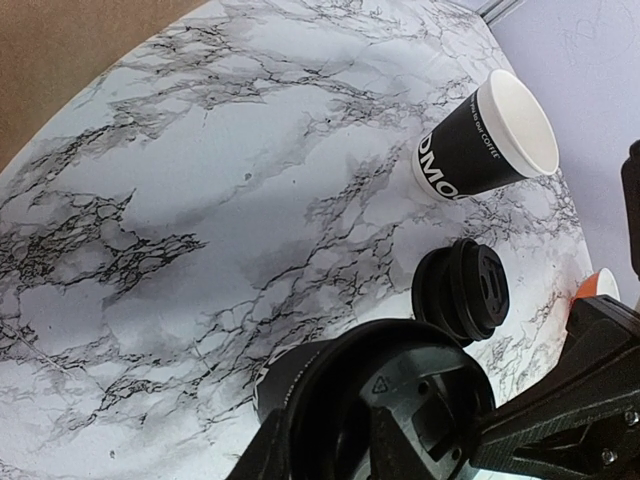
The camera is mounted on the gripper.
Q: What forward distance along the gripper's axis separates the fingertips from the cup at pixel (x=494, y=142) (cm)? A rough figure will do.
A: roughly 16 cm
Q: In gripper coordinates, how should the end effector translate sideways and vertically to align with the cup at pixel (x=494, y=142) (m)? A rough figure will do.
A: 0.12 m right; 0.07 m up
